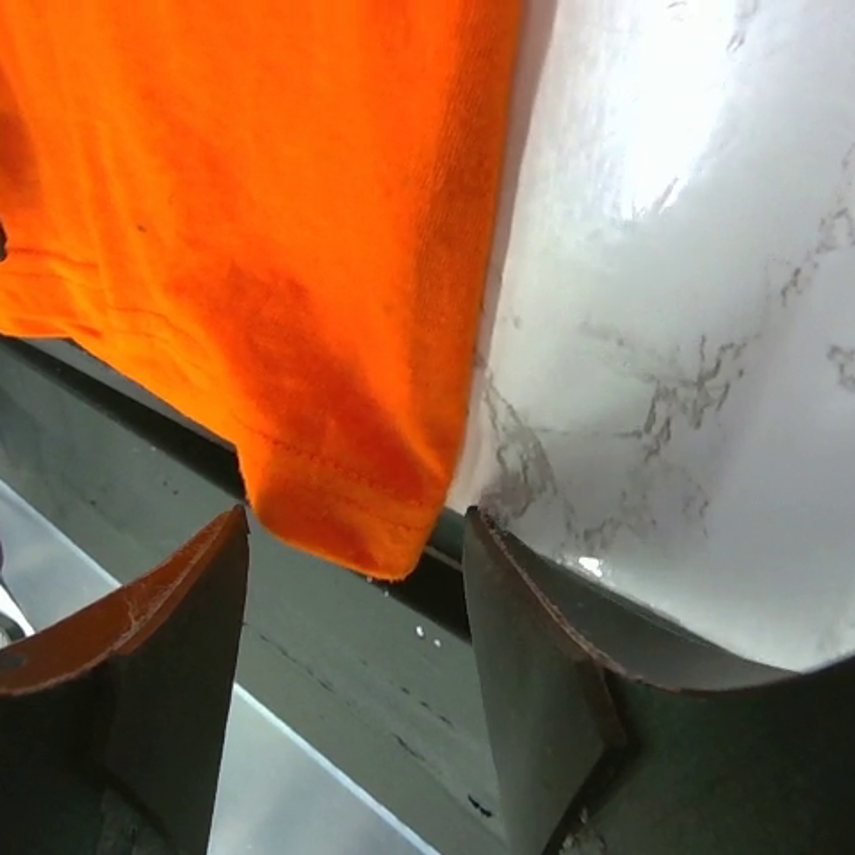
Prompt: does the marble at (706, 401) fall within 0.03 m of gripper tips
Response: Nope

